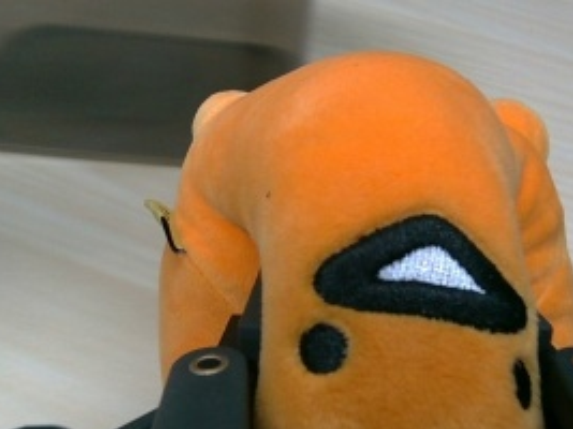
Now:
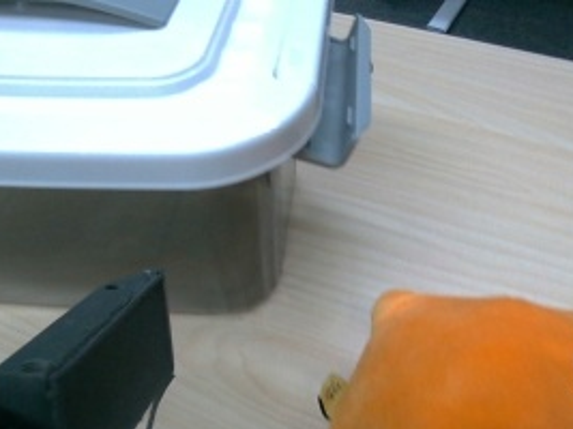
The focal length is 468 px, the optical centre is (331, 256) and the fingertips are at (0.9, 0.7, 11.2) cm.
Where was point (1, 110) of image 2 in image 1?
out of view
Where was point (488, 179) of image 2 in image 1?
[490, 75]
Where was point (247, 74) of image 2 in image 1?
out of view
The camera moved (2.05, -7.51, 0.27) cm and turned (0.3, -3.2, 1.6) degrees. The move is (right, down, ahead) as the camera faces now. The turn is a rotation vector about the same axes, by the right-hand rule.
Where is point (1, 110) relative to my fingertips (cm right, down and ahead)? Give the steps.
Match in image 1: out of view, so can't triangulate
Estimated depth ~ 14.4 cm
Right of the camera ~ -10.3 cm
Down from the camera ~ -4.6 cm
From the fingertips = (right, down, depth) - fingertips = (-10.3, -4.6, 14.4) - (0.9, 0.7, 11.2) = (-11.2, -5.3, 3.2) cm
Between the fingers? no
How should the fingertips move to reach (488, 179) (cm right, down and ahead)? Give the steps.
Match in image 1: (490, 75)
Lens distortion: small
Without the rotation = (490, 75) rotated by (-0.3, 3.2, -1.6) degrees = (514, 69)
Disparity in y = 69 - 179 = -110 px
Pixels from centre = 69 - 256 = -187 px
Depth = (focal length * move down - pixels from centre * move ahead) / disparity = (468 * (-7.51) - (-187) * 0.27) / (-110) = (-3514.68 - (-50.49)) / (-110) = -3464.19 / (-110) = 31.5 cm
Right of the camera = (x - centre x) * depth / focal length = (488 - 331) * 31.5 / 468 = 10.6 cm
Down from the camera = (y - centre y) * depth / focal length = (179 - 256) * 31.5 / 468 = -5.2 cm
From the fingertips = (right, down, depth) - fingertips = (10.6, -5.2, 31.5) - (0.9, 0.7, 11.2) = (9.7, -5.9, 20.3) cm
Between the fingers? no
